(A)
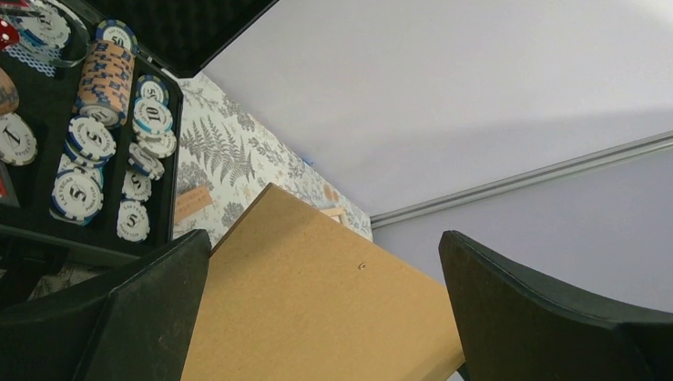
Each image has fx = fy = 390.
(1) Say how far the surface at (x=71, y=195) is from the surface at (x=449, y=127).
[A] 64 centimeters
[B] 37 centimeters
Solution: A
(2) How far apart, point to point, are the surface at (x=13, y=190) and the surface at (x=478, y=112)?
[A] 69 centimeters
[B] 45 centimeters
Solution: A
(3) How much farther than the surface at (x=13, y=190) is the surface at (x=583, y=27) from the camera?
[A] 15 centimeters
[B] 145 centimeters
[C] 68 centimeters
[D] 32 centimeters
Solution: D
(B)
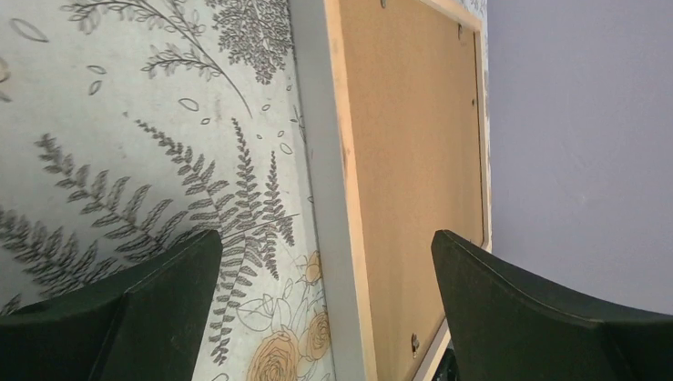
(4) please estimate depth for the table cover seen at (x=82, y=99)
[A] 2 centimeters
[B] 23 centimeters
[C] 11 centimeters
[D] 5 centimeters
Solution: C
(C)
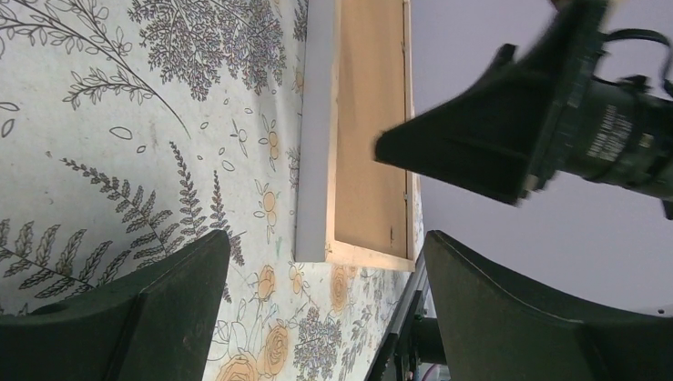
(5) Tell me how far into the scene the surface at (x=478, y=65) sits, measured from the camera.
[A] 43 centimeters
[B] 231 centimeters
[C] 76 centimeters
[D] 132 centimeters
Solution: C
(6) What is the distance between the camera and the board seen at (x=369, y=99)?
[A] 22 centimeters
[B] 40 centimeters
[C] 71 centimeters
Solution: B
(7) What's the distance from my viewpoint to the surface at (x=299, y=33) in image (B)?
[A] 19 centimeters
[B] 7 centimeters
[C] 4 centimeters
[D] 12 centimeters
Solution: A
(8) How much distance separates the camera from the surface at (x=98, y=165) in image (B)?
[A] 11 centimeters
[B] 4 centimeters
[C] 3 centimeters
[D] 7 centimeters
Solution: A
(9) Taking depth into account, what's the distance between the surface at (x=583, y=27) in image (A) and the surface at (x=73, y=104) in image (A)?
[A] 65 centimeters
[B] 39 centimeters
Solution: A
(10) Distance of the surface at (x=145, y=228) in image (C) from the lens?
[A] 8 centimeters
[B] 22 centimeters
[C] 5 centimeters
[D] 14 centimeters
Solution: D
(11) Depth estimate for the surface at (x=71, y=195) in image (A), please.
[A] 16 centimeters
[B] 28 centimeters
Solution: B
